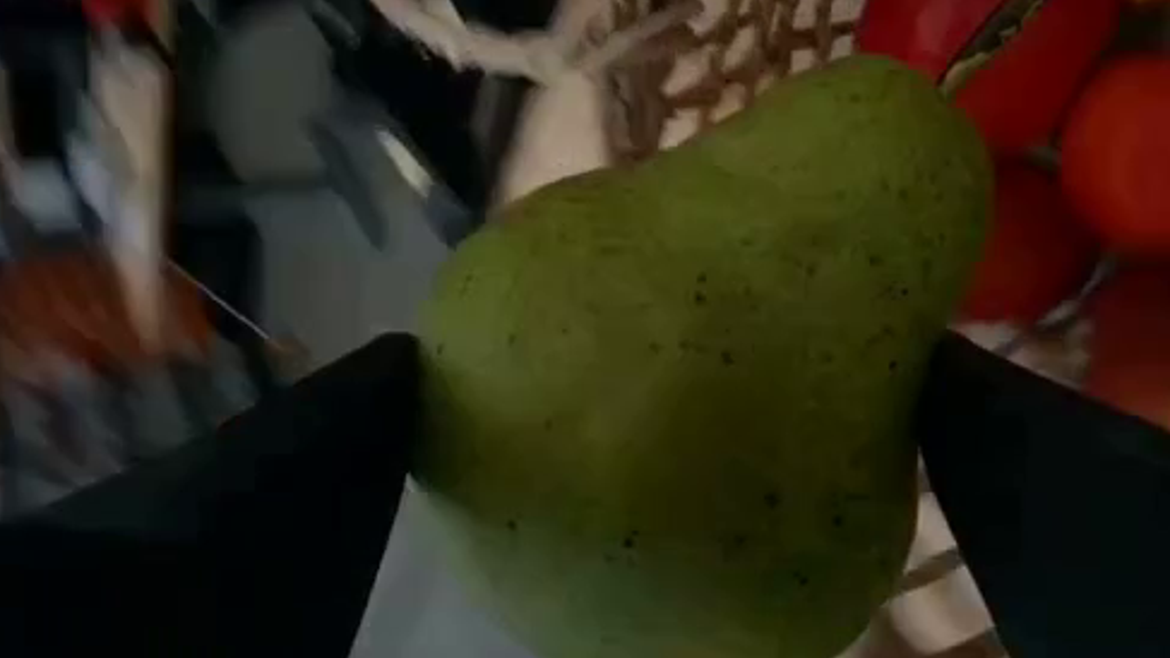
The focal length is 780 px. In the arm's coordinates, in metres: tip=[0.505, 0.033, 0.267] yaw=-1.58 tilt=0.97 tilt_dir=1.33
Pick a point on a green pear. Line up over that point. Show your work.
Green pear: at (688, 315)
Spot straight below the gripper: (678, 376)
Gap right in the image ≈ 0.016 m
Gap up in the image ≈ 0.014 m
Image right, in the arm's axes = (cos(yaw), sin(yaw)) = (cos(-1.58), sin(-1.58)) = (-0.009, -1.000)
Image up, in the arm's axes = (-sin(yaw), cos(yaw)) = (1.000, -0.009)
Move = gap right · image right + gap up · image up = 0.016 · (-0.009, -1.000) + 0.014 · (1.000, -0.009) = (0.014, -0.016) m
Goal = tip + move = (0.505, 0.033) + (0.014, -0.016) = (0.519, 0.017) m
Length of the move = √(0.014² + (-0.016)²) = 0.021 m
Lined up already (within 0.02 m)? 0.021 ≥ 0.02, so no
